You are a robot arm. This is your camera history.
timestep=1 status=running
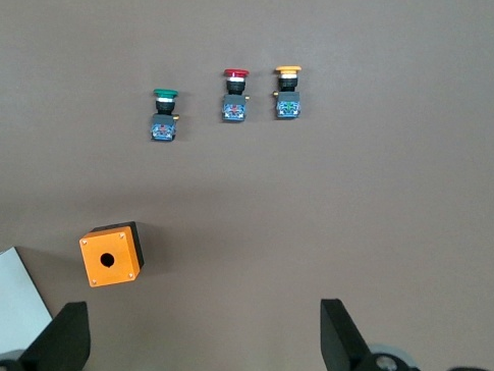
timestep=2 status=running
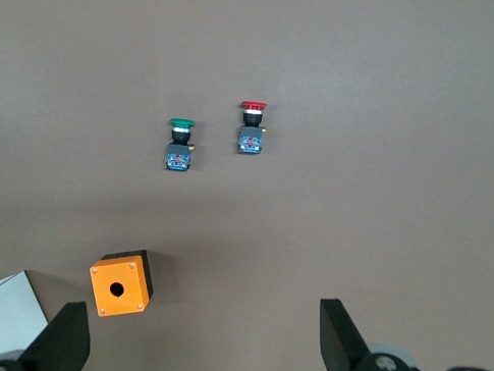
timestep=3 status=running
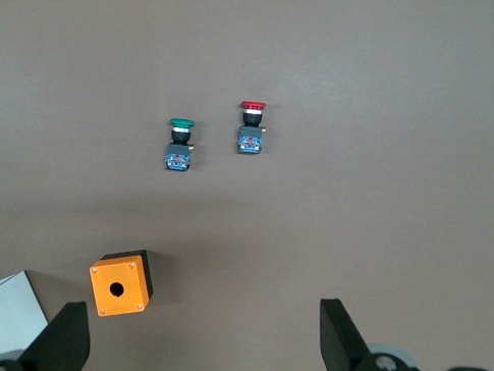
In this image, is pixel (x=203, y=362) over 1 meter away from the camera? No.
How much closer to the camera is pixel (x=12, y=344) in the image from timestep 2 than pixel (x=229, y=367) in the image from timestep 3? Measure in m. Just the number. 0.120
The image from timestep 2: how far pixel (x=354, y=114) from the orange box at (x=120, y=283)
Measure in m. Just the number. 0.444
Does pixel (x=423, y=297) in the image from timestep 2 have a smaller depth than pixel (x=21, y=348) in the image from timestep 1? No.
